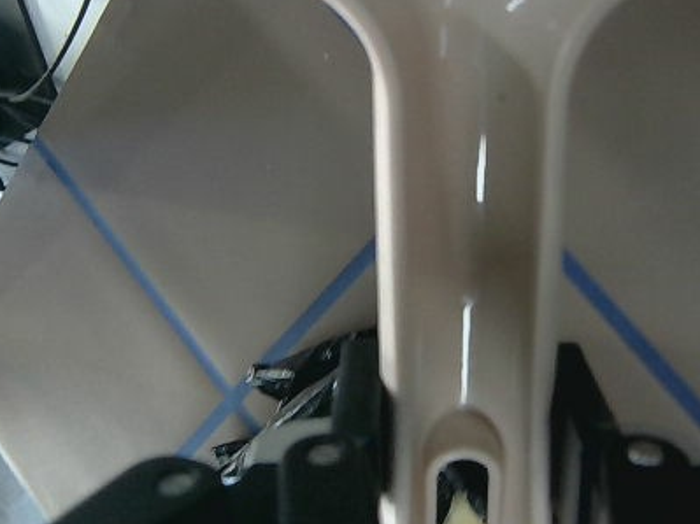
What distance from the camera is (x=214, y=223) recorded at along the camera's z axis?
513 millimetres

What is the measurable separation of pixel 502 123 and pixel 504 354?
1.56 inches

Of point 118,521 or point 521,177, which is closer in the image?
point 118,521

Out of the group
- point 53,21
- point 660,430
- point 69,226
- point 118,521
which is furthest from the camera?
point 53,21

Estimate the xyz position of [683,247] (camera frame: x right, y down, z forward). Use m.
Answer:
(0.153, -0.006, 0.365)

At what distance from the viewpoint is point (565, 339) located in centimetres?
40.9

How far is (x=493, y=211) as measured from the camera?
0.445 feet

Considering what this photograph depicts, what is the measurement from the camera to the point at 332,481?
10.0 centimetres

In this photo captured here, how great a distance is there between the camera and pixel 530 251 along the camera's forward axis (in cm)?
13.5

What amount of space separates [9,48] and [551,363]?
859 millimetres

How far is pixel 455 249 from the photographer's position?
5.46 inches

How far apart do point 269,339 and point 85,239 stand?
16.3 cm

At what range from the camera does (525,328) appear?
0.450 feet

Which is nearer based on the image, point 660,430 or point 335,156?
point 660,430

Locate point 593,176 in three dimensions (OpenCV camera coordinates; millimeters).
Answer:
(117, -41, 380)

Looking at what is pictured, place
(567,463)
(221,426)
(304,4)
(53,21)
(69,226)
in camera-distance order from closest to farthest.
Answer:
1. (567,463)
2. (304,4)
3. (221,426)
4. (69,226)
5. (53,21)

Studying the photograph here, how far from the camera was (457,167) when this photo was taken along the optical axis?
136 millimetres

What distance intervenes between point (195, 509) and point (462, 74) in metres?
0.08

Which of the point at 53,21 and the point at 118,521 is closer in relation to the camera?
the point at 118,521

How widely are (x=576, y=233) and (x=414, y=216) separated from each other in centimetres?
27.3

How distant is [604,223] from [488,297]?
0.26 metres

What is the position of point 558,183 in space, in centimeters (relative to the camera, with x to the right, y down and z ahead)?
(3.6, -1.3, 13.7)

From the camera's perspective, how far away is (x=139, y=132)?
1.742ft
